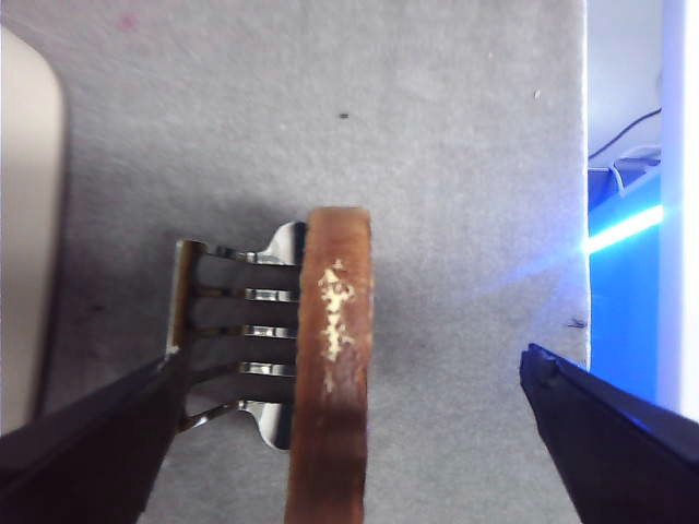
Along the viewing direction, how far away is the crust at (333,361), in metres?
0.116 m
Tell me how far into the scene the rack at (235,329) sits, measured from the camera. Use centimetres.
25.9 cm
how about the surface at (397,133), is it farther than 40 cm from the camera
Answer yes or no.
no
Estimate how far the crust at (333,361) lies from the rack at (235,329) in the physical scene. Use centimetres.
15.6 cm
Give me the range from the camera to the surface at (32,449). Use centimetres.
6.4 cm
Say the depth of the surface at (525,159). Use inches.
10.3 in
